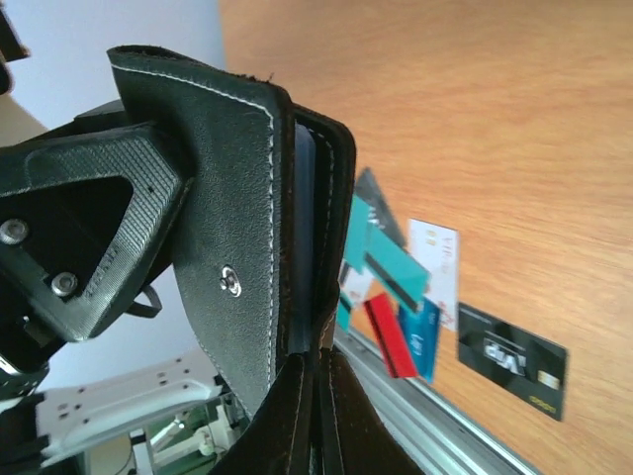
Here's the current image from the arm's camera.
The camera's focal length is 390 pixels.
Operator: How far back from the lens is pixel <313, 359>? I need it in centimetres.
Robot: 8.5
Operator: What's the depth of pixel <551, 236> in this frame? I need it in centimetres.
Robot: 22.3
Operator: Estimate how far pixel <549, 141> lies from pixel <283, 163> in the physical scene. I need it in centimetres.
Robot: 19.8
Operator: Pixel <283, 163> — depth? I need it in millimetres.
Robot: 74
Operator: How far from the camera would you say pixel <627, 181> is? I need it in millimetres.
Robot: 184
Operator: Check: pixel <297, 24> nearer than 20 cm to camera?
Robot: No.
